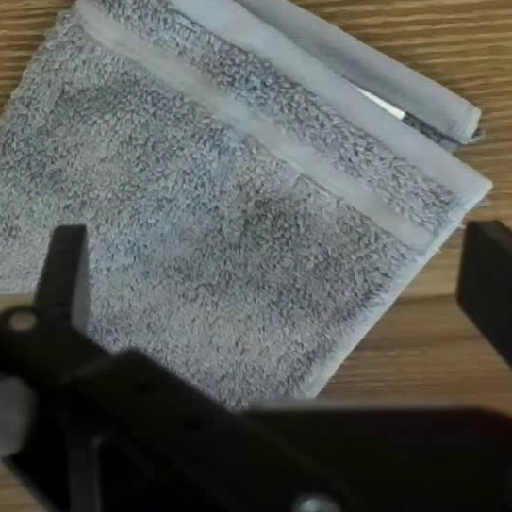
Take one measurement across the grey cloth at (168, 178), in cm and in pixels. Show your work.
Real span ≈ 17.7 cm
Edges: (31, 62), (359, 339)
Span in the image = √((359 − 31)² + (339 − 62)²) = 429 px
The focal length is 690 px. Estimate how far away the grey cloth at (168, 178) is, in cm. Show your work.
Depth = focal length × real span / span in the image = 690 × 17.7 / 429 = 28.5 cm
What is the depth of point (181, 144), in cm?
27.8
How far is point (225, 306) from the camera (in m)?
0.297
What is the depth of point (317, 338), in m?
0.296
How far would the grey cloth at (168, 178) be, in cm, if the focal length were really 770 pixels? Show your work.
Depth = focal length × real span / span in the image = 770 × 17.7 / 429 = 31.8 cm
